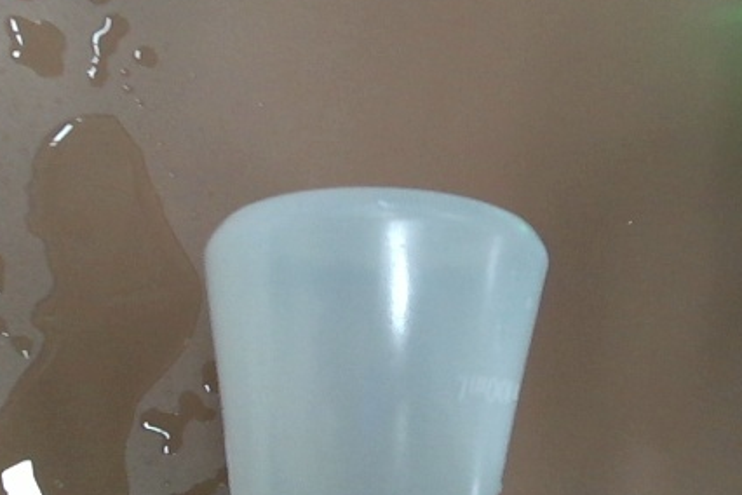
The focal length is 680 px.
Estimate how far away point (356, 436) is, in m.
0.114
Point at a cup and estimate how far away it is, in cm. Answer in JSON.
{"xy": [375, 307], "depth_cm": 11.4}
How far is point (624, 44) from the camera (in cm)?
48.1
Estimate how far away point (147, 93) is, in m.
0.326
